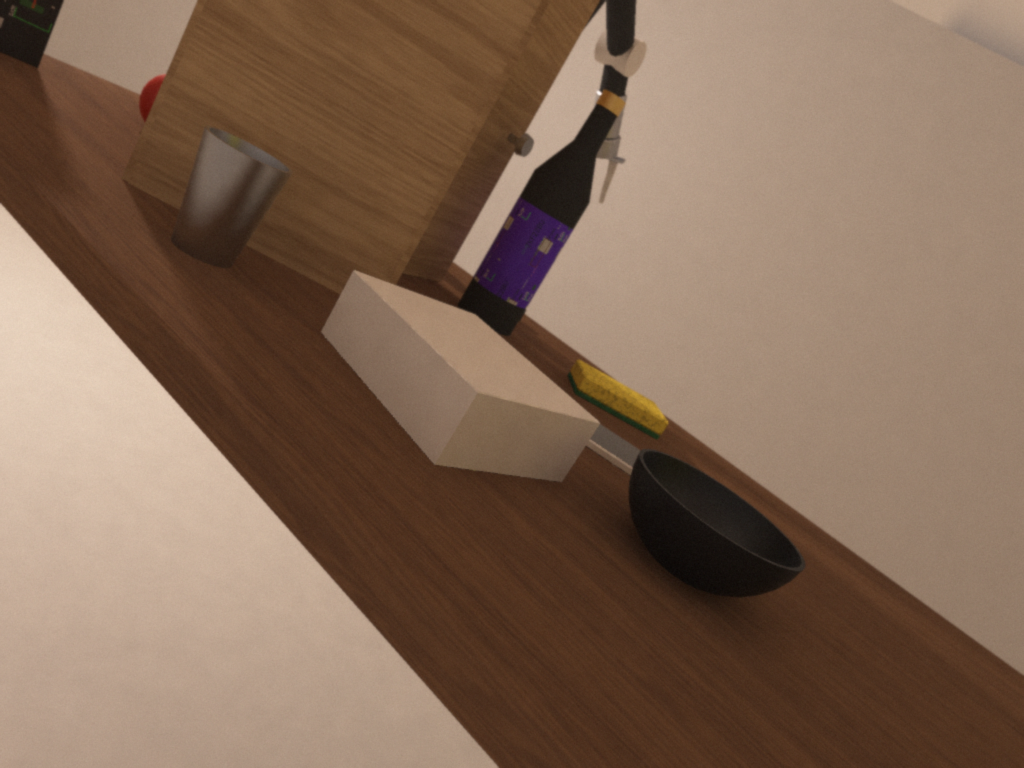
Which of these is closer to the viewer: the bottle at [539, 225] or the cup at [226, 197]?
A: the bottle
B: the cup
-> B
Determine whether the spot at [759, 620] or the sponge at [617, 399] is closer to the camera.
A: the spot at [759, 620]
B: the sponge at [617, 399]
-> A
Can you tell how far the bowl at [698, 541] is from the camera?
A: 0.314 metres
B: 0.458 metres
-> B
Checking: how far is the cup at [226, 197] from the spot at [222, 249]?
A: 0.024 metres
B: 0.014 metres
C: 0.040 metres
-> C
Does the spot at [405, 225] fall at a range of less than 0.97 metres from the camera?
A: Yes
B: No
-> A
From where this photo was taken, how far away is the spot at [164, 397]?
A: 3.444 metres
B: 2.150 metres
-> B
